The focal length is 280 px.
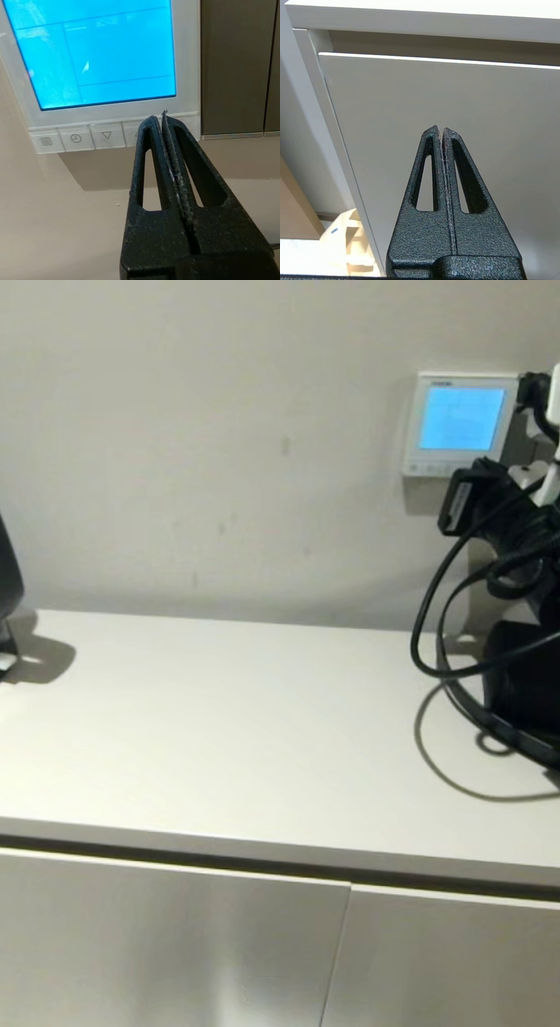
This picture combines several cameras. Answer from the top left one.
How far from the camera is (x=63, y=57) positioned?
112 mm

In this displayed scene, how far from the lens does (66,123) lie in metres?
0.130

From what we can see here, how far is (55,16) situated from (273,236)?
19.4 centimetres

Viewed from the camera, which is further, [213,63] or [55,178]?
[55,178]

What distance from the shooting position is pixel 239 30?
10.8cm

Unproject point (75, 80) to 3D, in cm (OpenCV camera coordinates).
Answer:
(-2.8, -2.6, 11.8)

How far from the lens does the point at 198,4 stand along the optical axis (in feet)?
0.328

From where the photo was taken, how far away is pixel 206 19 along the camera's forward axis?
10.6 cm

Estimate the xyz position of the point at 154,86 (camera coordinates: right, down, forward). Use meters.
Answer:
(0.006, -0.023, 0.118)

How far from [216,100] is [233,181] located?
0.067m

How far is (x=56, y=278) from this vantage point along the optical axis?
233 millimetres

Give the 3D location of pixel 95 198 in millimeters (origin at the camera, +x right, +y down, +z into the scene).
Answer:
(-29, 39, 180)

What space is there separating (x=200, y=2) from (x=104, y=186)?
11.7 cm

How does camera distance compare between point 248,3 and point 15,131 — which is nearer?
point 248,3

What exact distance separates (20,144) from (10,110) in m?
0.023

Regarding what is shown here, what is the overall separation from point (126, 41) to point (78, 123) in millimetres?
44

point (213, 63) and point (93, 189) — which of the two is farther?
point (93, 189)

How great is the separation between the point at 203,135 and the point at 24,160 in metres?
0.107

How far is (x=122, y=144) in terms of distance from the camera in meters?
0.135

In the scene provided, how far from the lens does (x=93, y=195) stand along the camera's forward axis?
17.9 cm

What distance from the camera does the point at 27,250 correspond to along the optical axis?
214 mm
